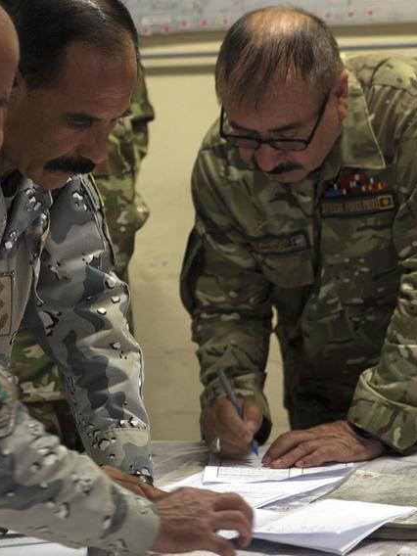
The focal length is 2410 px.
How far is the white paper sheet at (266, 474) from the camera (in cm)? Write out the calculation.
Endpoints: (202, 474), (353, 464)
True size ≈ 19.6 cm
Apparent size = √((353 - 202)² + (474 - 464)²) = 151 px
Depth = focal length · true size / apparent size = 2410 · 19.6 / 151 = 312.8 cm
